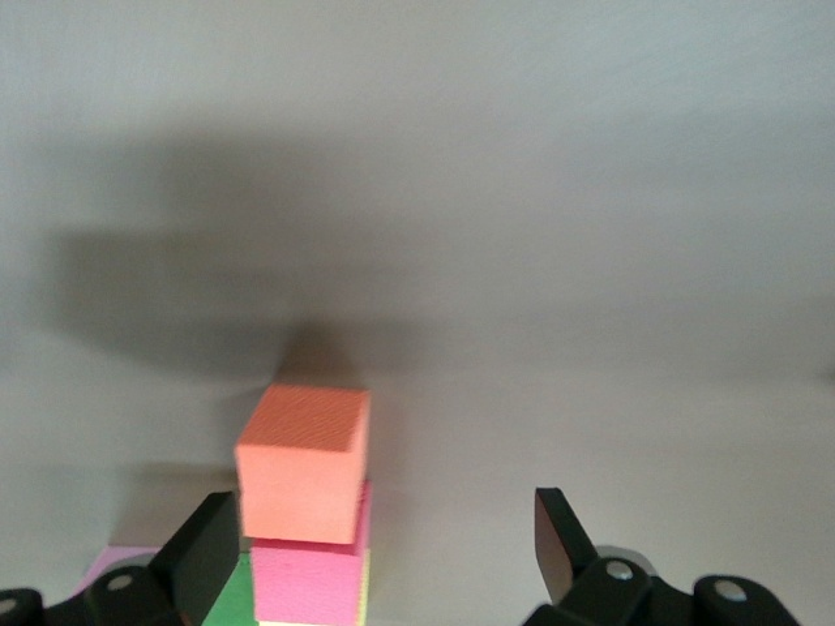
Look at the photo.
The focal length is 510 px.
1. With a gradient filter shading the lower part of the frame, which of the pink block @ <308, 583> or the orange block @ <303, 444> receives heavier shading?
The pink block.
2. If the gripper pushed the pink block @ <308, 583> sideways away from itself, which way would the pink block @ <308, 583> slide, right or left, from the camera's view?
Left.
3. In an image editor, if I drag the orange block @ <303, 444> horizontally until it overlaps the gripper, which direction, right or left, do I drag?
Right.
